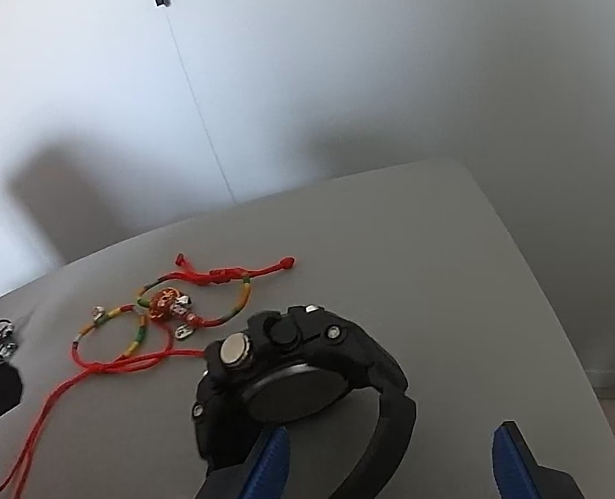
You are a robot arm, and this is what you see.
The spot at pixel (229,360): more than 20 centimetres from the lens or not?
A: No
B: Yes
=> A
i need the depth for the spot at pixel (120,366)
A: 78 centimetres
B: 154 centimetres
C: 20 centimetres
D: 39 centimetres
=> C
From where this photo was taken, how far away is the spot at pixel (242,222)?
A: 18 centimetres
B: 27 centimetres
=> B
